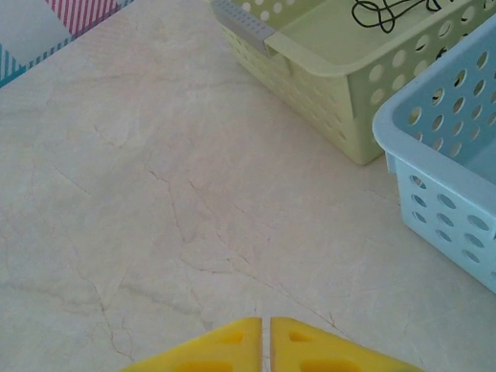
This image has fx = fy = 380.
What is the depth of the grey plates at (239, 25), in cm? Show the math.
Physical size ~ 1.6 cm
Edges: (234, 32), (249, 13)
Size in the image = sqrt((249 - 234)**2 + (32 - 13)**2) = 24 px
Depth = focal length * physical size / size in the image = 380 * 1.6 / 24 = 25.3 cm
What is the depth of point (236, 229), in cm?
24.7
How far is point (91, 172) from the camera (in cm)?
33.1
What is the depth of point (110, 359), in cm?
21.9
